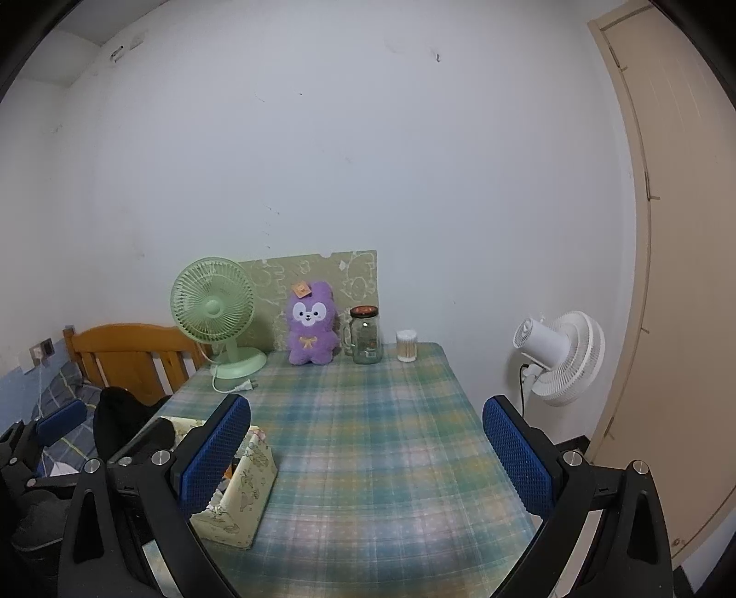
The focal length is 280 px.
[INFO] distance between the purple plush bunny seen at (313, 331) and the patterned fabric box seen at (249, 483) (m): 0.472
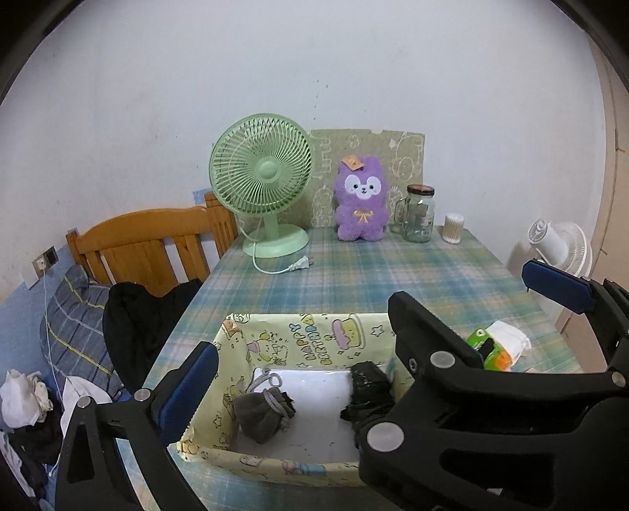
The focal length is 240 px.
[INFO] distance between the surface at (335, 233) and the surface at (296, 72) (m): 0.465
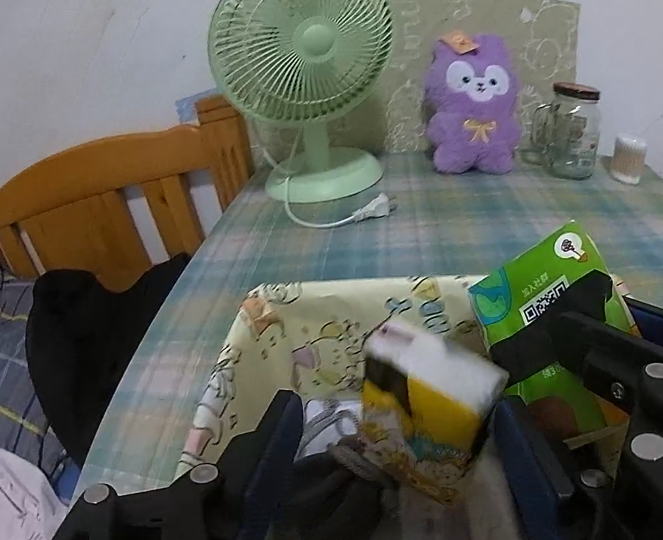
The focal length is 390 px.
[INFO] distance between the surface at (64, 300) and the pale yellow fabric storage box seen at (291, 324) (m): 0.643
